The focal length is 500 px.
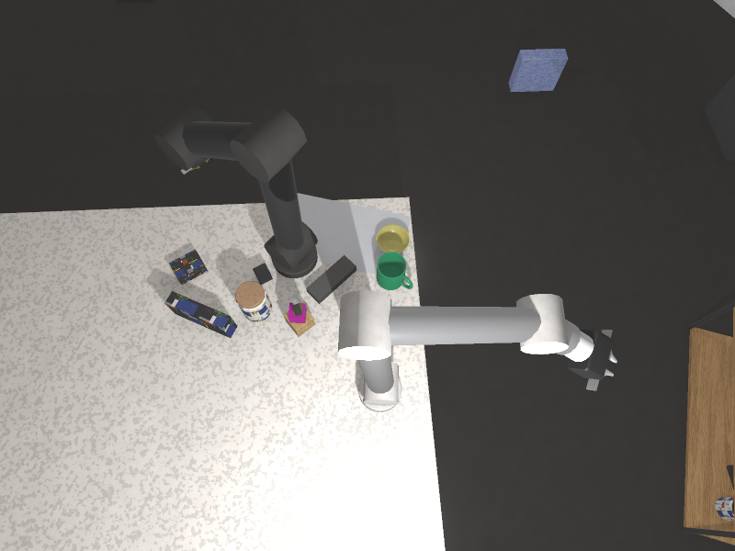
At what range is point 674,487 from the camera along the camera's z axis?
195.5 cm

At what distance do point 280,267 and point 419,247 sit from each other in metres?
1.07

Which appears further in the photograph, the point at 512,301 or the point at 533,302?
the point at 512,301

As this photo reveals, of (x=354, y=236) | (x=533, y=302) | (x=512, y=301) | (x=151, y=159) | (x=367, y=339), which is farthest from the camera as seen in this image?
(x=151, y=159)

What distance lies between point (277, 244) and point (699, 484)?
73.90 inches

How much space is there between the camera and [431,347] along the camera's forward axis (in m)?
2.17

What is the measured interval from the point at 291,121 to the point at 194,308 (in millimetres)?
617

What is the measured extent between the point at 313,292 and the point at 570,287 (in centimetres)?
139.9

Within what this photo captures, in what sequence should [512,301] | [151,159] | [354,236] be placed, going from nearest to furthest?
1. [354,236]
2. [512,301]
3. [151,159]

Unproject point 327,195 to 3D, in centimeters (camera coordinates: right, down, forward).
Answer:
(-19.9, -40.0, 248.4)

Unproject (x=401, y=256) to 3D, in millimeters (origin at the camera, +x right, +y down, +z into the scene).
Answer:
(94, -53, 1396)

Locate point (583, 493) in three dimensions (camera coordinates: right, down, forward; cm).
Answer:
(84.2, 84.9, 194.2)

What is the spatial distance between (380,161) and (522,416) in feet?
4.59

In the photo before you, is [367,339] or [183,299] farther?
[183,299]

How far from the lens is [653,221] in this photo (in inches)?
96.08

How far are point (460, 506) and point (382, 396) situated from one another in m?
1.00

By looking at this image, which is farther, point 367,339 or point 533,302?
point 533,302

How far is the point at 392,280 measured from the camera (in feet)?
4.52

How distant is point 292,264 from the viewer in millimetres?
1362

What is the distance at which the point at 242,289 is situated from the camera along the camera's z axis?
1.31m

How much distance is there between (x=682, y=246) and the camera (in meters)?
2.39

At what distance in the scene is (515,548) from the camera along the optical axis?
6.113 ft

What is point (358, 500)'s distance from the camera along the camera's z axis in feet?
4.00
